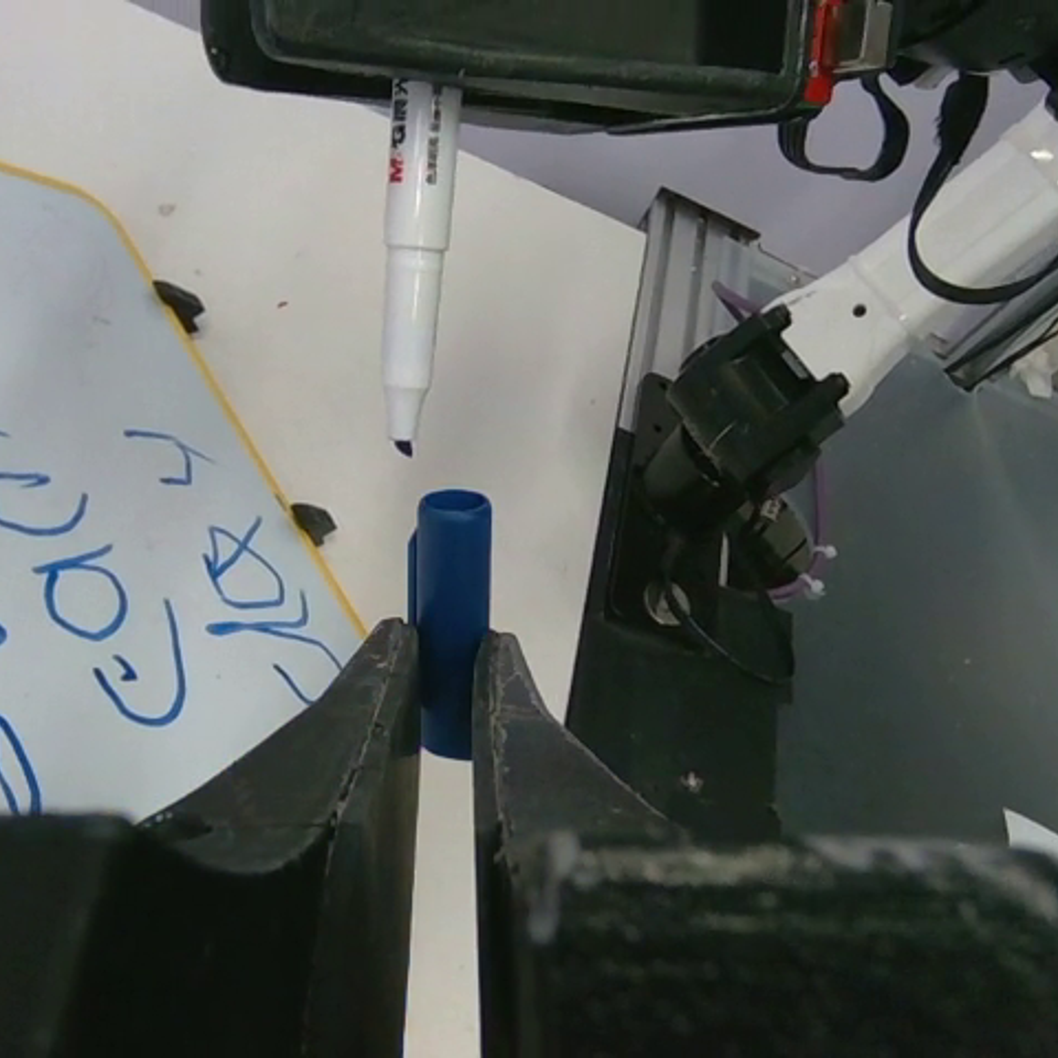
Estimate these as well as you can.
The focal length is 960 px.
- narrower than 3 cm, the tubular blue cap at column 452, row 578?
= Yes.
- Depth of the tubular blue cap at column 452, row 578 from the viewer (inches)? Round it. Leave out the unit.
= 5
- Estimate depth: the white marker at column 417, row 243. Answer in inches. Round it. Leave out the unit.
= 5
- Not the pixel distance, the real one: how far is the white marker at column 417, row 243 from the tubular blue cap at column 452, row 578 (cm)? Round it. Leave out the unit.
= 5
